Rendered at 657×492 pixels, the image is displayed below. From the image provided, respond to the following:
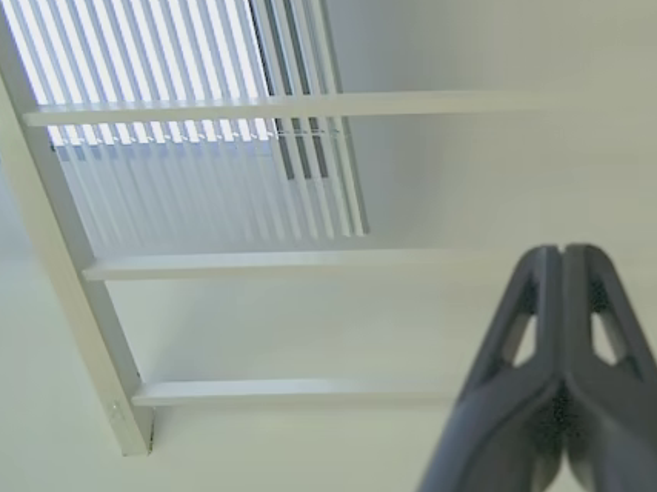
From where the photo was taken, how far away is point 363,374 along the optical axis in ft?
3.39

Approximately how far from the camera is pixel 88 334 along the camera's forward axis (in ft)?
3.29

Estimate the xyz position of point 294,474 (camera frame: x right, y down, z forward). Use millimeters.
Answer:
(-39, 296, 1035)

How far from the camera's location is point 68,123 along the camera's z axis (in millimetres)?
866

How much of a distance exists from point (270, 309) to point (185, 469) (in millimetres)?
229

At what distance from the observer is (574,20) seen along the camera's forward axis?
90.1cm

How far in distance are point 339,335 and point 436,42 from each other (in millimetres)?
412

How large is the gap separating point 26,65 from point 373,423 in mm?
587

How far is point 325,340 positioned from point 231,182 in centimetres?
26.1

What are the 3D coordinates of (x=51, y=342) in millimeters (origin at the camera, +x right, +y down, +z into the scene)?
(-372, 133, 1189)

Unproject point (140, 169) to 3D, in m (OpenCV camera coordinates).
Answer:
(-0.254, -0.108, 1.159)

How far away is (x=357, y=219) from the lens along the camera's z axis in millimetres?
1081

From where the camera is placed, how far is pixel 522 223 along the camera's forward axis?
1018mm

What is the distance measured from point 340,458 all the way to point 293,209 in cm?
34.7

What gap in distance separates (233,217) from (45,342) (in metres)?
0.31

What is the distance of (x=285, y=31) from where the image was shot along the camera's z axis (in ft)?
2.83

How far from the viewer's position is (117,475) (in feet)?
3.62

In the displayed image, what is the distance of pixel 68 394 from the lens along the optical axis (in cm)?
115.9
